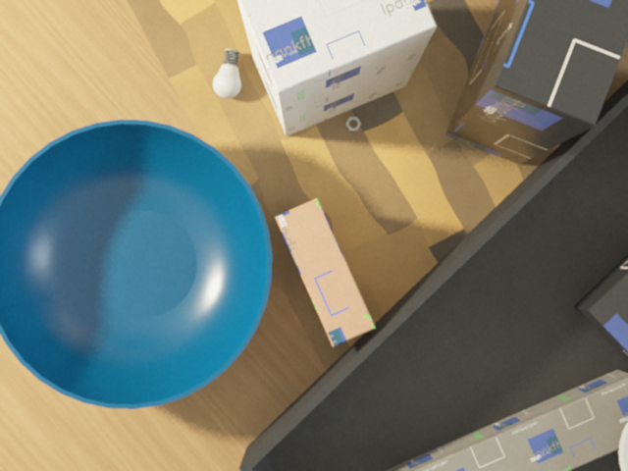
[request] How far from the camera would you say the surface at x=336, y=29 is? In metres, please. Answer in a sentence.
[reply] The camera is 0.518 m from the surface at x=336, y=29.
[request] Which lies at a shorter distance from the camera: the bowl at pixel x=130, y=264 or the surface at x=498, y=122? Answer in a sentence.
[reply] The surface at x=498, y=122 is the nearer one.
[request] How far into the scene is the bulb at pixel x=228, y=76, counting from the camera? In metres, please. Answer in a sentence.
[reply] It's 0.669 m away.
[request] How much distance lies between the surface at x=209, y=154 and the bowl at pixel x=130, y=264, point to point? In metres, please. Tell me briefly.
[reply] approx 0.108 m
